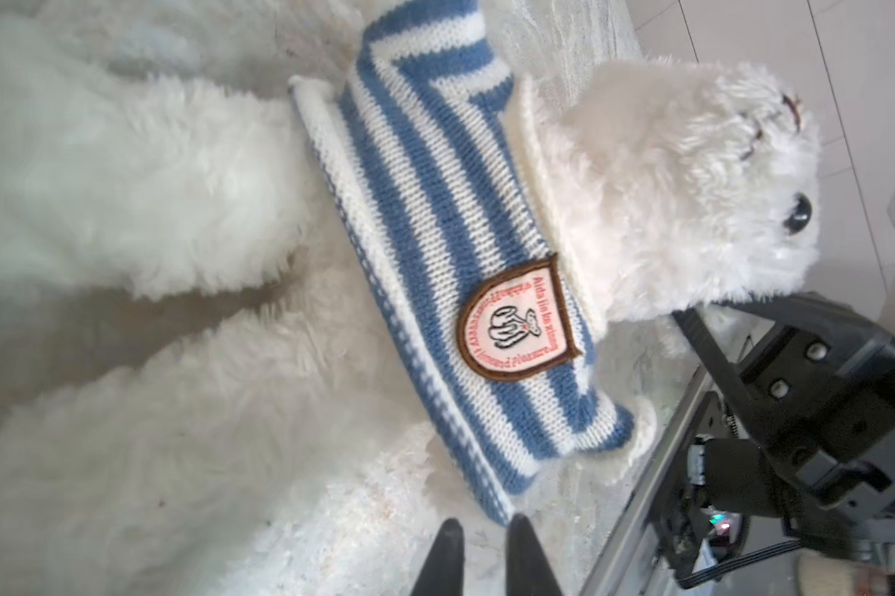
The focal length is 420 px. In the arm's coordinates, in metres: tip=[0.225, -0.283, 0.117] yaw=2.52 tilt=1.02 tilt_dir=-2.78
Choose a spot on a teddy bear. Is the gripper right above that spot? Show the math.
Teddy bear: pixel (639, 204)
Going straight down, the gripper lands at: (294, 501)
Error right in the image ~ 0.052 m
Error up in the image ~ 0.091 m
Image right, in the arm's axes = (cos(yaw), sin(yaw)) = (cos(2.52), sin(2.52)) = (-0.813, 0.582)
Image up, in the arm's axes = (-sin(yaw), cos(yaw)) = (-0.582, -0.813)
Move = error right * image right + error up * image up = 0.052 * (-0.813, 0.582) + 0.091 * (-0.582, -0.813) = (-0.095, -0.044) m
Goal = tip + move = (0.225, -0.283) + (-0.095, -0.044) = (0.130, -0.327) m
Length of the move = sqrt((-0.095)**2 + (-0.044)**2) = 0.105 m
Lined up (within 0.02 m)? 0.105 >= 0.02, so no
